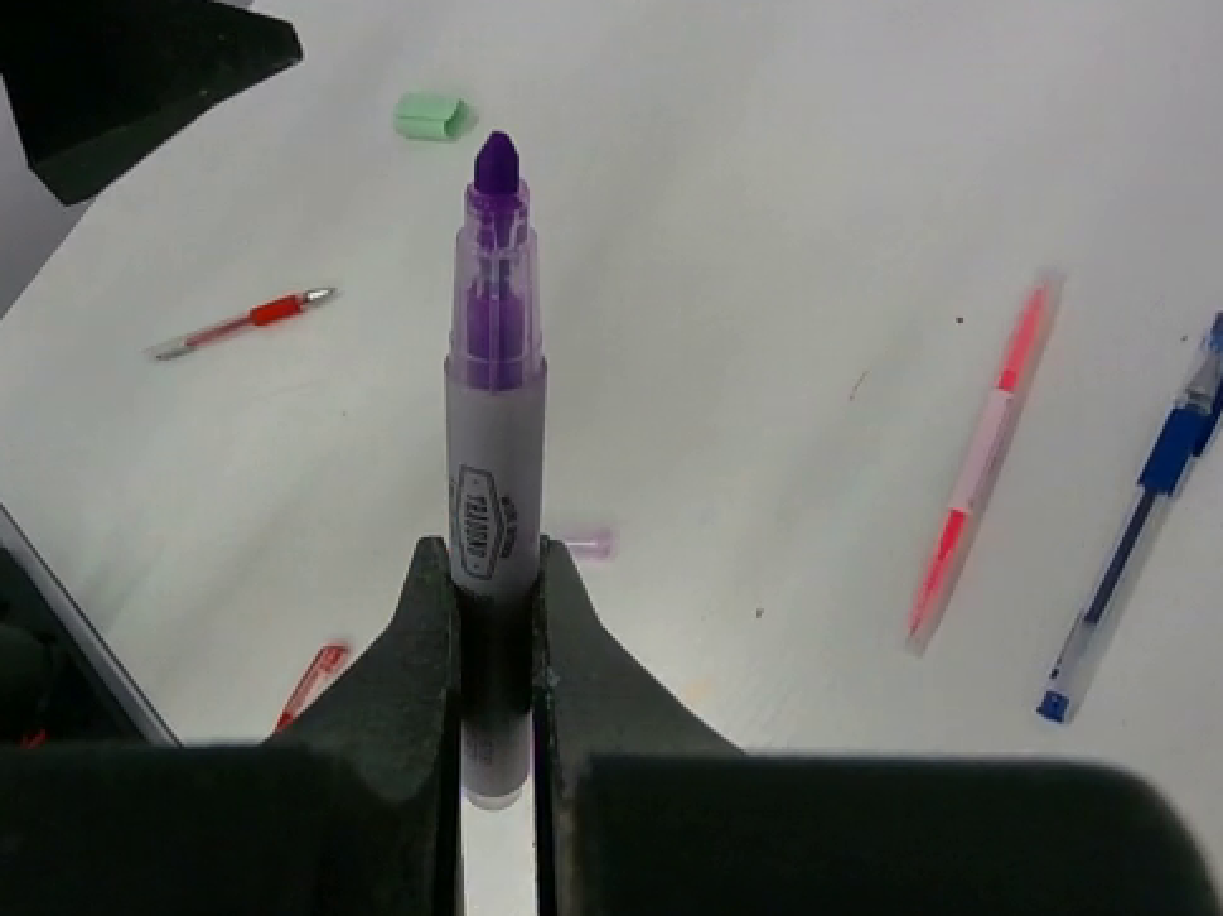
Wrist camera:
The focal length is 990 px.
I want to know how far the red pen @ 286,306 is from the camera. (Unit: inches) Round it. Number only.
21
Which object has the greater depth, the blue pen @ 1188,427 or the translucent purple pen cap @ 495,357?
blue pen
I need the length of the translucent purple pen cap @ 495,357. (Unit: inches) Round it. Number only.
1
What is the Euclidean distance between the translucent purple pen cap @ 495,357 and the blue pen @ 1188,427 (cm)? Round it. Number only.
32
